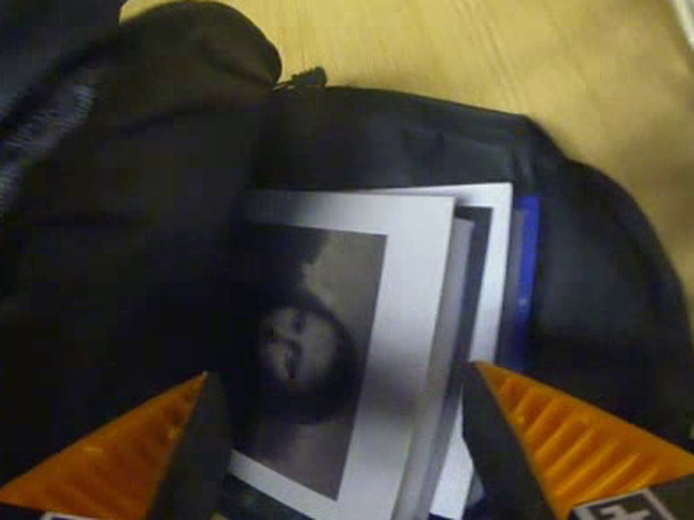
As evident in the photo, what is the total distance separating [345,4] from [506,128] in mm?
175

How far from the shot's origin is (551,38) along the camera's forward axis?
248mm

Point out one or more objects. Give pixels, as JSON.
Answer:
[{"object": "black schoolbag", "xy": [583, 286]}]

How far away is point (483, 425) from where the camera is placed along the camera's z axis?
0.136 m

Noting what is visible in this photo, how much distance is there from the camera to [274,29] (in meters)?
0.390

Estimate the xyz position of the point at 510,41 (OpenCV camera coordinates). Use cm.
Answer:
(8.6, -12.3, 26.3)

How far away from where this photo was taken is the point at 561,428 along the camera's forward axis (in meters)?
0.115

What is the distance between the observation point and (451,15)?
11.32 inches

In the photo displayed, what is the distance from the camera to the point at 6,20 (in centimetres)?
55.4

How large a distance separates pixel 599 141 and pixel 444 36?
116mm

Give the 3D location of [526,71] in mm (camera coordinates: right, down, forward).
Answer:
(90, -101, 257)

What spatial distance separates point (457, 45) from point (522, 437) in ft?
0.801

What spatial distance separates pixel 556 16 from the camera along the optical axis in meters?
0.246

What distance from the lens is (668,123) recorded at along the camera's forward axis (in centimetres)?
21.1
